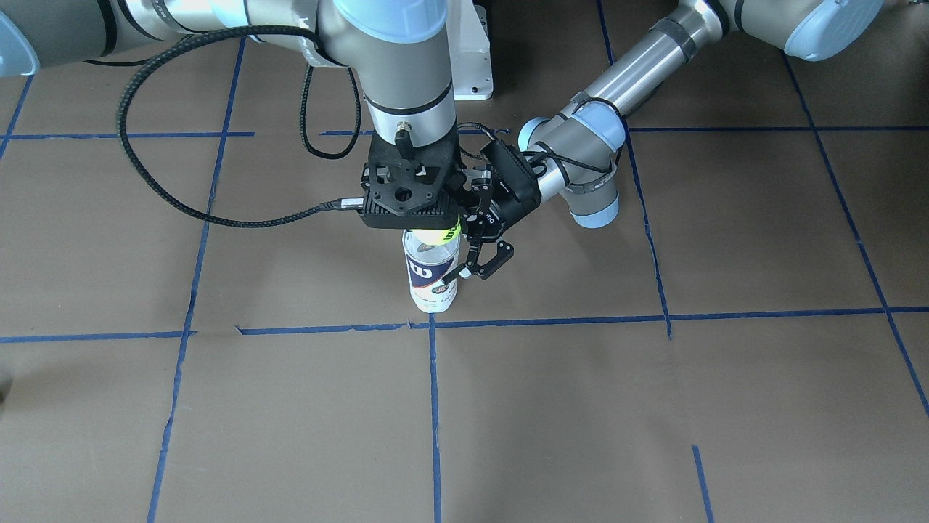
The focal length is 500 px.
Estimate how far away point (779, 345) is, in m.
0.847
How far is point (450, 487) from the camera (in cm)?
73.1
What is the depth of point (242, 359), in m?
0.797
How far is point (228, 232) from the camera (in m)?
0.884
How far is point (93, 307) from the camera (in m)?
0.819
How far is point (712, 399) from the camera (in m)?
0.807
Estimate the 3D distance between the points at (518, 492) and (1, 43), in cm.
81.1
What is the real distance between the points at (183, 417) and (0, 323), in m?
0.350
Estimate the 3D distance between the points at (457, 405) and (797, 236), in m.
0.705
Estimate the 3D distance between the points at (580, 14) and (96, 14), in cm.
94.3
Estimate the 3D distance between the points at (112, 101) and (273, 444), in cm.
76.2
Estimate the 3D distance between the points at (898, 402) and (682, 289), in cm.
37.5
